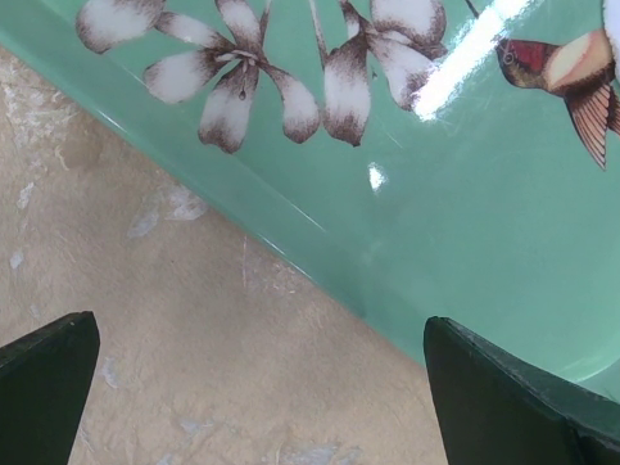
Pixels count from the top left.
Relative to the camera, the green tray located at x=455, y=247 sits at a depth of 7.5 in.
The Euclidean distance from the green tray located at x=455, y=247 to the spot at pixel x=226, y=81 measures 3.7 in.
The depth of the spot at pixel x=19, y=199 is 6.5 in.
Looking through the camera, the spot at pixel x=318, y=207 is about 7.0 in away.
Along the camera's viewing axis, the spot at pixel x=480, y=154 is 7.0 in out.
